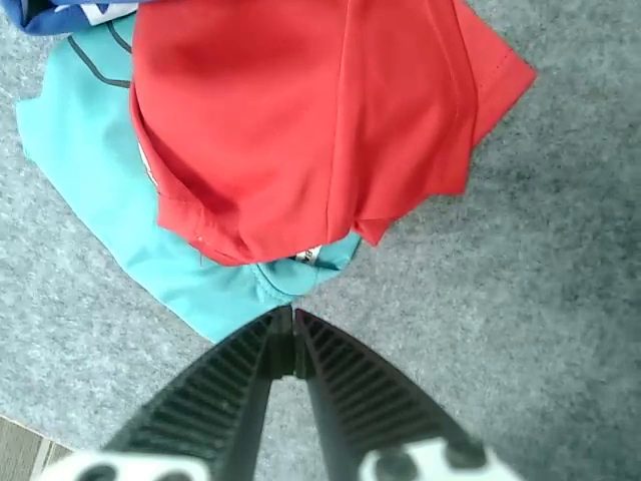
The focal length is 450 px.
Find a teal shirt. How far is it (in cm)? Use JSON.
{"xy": [76, 130], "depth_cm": 20.2}
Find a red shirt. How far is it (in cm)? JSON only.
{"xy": [296, 122], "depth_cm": 16.3}
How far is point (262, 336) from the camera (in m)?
0.116
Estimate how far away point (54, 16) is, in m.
0.170
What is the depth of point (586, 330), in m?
0.225
